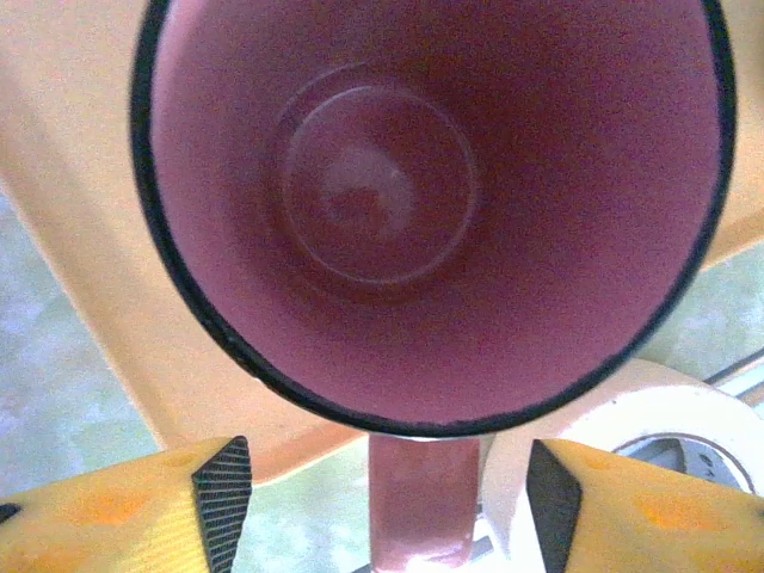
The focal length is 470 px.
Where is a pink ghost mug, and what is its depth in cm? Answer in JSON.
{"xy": [427, 211], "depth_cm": 17.4}
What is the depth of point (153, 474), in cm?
7.3
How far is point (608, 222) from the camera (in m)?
0.09
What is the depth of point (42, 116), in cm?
16.4
